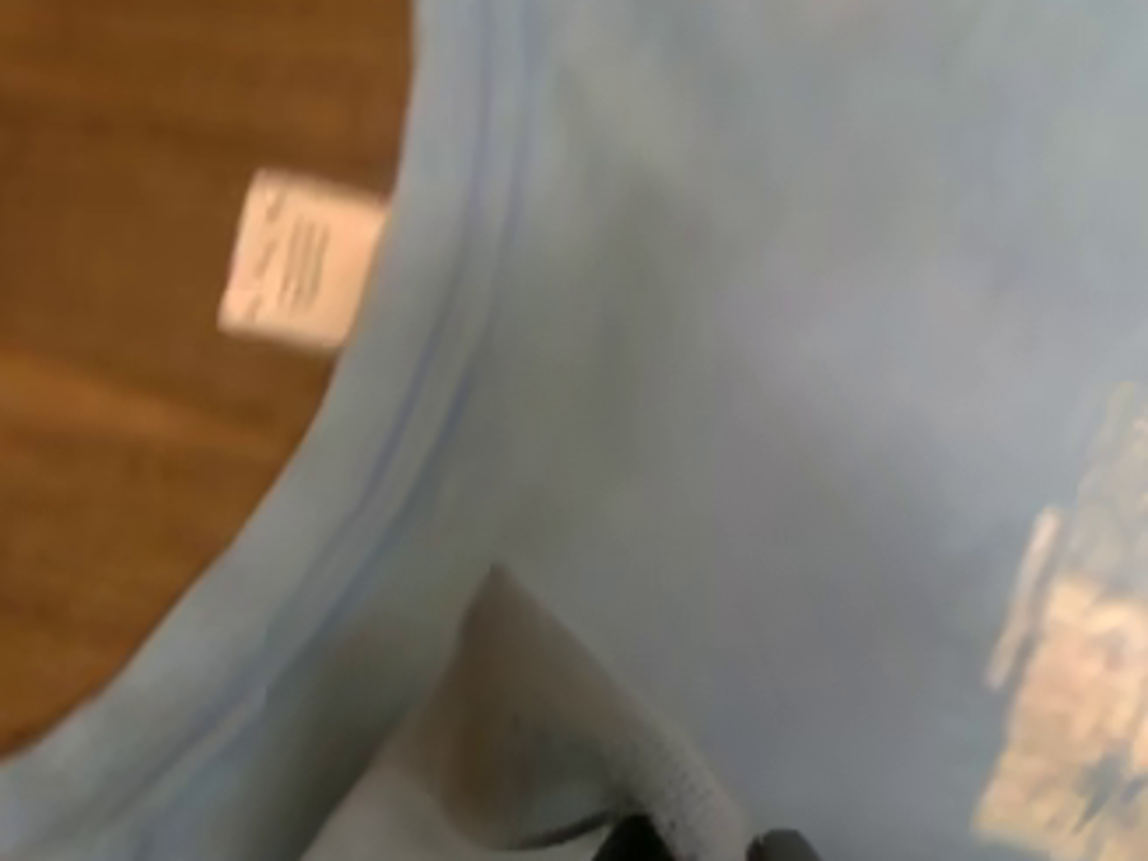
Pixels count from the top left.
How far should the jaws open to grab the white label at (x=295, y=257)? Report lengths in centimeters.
Maybe 2.3 centimeters.
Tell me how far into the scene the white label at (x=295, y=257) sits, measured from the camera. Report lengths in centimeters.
Approximately 19.8 centimeters.
